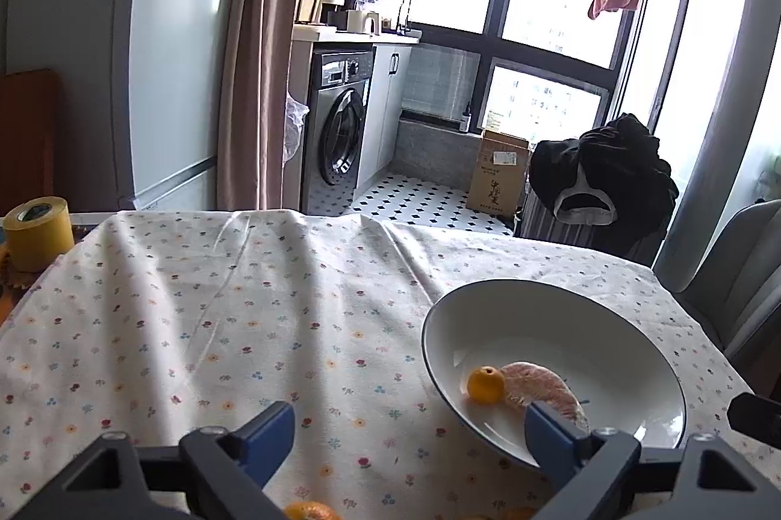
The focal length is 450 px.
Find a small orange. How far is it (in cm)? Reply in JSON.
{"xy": [485, 382], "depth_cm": 27.6}
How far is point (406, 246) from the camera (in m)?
0.452
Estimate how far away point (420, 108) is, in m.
2.609
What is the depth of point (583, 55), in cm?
217.1
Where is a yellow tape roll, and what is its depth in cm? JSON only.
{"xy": [37, 230], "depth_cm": 30.5}
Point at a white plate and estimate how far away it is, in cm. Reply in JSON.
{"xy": [626, 387], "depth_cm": 31.2}
